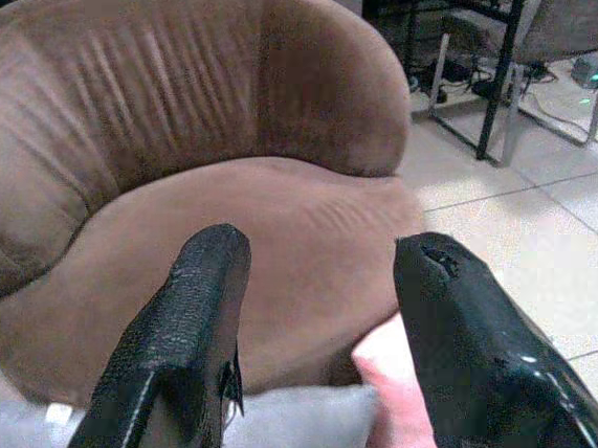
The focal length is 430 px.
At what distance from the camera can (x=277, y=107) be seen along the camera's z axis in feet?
2.861

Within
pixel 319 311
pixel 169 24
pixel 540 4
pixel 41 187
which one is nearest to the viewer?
pixel 319 311

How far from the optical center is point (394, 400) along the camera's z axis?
58.0cm

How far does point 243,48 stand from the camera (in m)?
0.842

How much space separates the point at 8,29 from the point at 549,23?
4.222 ft

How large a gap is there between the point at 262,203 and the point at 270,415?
381mm

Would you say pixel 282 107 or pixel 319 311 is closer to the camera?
pixel 319 311

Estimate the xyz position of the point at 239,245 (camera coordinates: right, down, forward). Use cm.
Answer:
(-1.4, 0.5, 9.7)

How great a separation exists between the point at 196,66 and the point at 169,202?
0.909 ft

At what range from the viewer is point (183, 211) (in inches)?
30.11

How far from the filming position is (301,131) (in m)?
0.874

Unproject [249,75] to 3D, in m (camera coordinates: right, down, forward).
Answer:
(-0.101, -0.299, 0.857)

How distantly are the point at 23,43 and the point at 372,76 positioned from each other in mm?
610

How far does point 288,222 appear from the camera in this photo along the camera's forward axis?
0.718 metres

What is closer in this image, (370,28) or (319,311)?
(319,311)

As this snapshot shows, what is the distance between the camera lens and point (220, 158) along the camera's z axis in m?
0.920

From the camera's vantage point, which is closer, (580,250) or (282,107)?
(282,107)

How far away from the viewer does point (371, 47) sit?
0.779 meters

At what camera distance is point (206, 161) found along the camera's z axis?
91.1 centimetres

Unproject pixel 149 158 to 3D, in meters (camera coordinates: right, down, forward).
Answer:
(-0.304, -0.132, 0.856)

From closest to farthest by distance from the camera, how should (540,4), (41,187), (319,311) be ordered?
(319,311), (41,187), (540,4)

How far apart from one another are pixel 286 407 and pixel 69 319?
0.338 m
